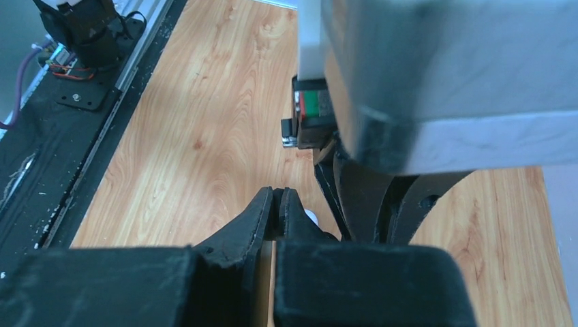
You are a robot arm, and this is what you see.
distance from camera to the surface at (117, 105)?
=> around 0.474 meters
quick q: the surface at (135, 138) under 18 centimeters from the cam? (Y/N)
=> N
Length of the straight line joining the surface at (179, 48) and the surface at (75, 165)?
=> around 0.263 meters
